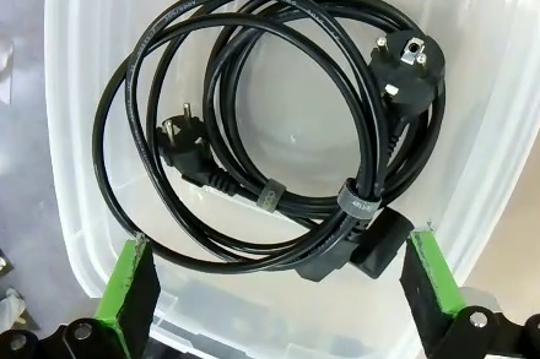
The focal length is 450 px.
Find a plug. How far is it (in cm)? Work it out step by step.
Pixel: (408, 59)
Edges: (392, 33), (429, 105)
Size in pixels = √((429 - 392)² + (105 - 33)²) = 81 px
Real size ≈ 3.9 cm
Distance from the camera = focal length · real size / size in pixels = 450 · 3.9 / 81 = 21.7 cm
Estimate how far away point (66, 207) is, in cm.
24.0
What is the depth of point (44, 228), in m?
1.992
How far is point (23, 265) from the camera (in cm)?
223.3
